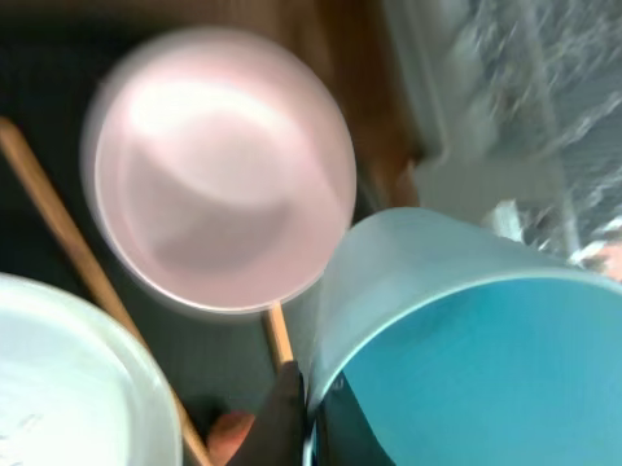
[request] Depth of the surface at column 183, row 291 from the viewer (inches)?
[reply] 7.6
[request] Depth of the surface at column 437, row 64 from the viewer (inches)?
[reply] 11.2
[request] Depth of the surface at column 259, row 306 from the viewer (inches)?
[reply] 8.0
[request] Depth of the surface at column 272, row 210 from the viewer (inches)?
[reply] 9.7
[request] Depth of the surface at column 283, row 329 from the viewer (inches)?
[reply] 10.6
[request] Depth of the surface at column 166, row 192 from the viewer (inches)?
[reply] 8.8
